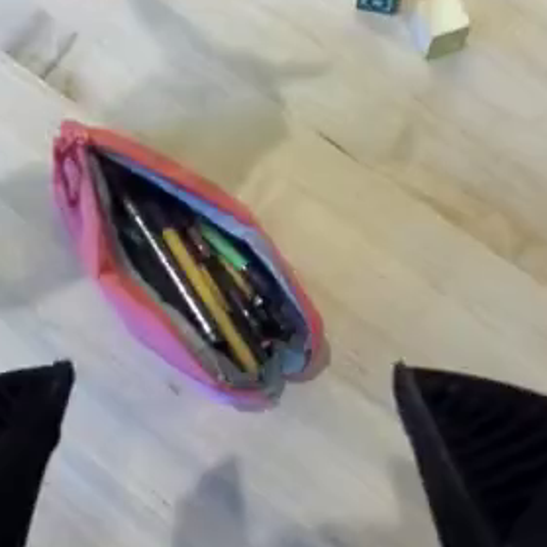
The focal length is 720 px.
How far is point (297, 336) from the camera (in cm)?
43.4
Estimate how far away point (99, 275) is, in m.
0.435
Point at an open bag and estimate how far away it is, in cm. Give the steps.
Position in the image: (179, 269)
Opposite edges: (74, 121), (283, 388)
Apparent size = sqrt((283 - 74)**2 + (388 - 121)**2) = 339 px
Actual size ~ 21.4 cm
Distance = focal length * actual size / apparent size = 720 * 21.4 / 339 = 45.5 cm
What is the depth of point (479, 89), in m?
0.523
